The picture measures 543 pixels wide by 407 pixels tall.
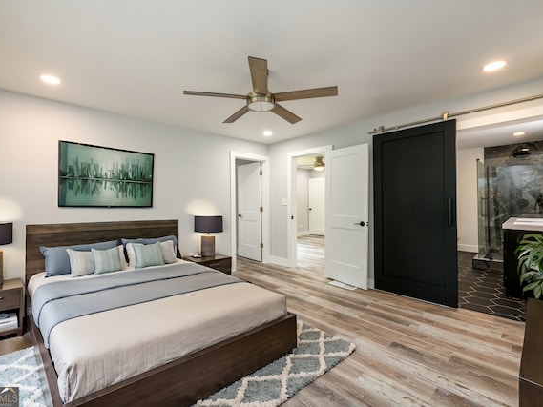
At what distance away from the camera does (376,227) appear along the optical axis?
408 cm

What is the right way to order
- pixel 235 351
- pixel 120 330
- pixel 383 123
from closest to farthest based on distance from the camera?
pixel 120 330
pixel 235 351
pixel 383 123

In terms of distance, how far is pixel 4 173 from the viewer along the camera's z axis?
2944 mm

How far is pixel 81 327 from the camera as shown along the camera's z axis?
1.69 metres

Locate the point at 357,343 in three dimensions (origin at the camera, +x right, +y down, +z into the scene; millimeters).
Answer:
(791, 1297, 2556)

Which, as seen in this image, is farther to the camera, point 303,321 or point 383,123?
point 383,123

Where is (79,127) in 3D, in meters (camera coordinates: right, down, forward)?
(-2.45, -0.98, 3.43)

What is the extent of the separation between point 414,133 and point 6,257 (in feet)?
16.6

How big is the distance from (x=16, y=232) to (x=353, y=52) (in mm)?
3951

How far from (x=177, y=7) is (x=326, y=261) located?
4.00 m

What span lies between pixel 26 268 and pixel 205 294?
2.32 metres

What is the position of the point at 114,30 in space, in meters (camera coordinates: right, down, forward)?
(-1.15, -1.26, 1.96)

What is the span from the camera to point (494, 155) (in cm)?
607

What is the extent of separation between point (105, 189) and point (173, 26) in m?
2.51

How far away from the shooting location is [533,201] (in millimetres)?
5509

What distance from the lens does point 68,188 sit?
333 cm

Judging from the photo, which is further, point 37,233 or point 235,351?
point 37,233

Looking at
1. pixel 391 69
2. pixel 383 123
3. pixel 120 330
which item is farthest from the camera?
pixel 383 123

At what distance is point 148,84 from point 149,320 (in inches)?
92.0

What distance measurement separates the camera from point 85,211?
11.4 ft

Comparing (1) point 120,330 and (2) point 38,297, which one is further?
(2) point 38,297

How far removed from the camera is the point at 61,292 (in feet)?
7.43

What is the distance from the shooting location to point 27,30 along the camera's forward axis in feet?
6.36
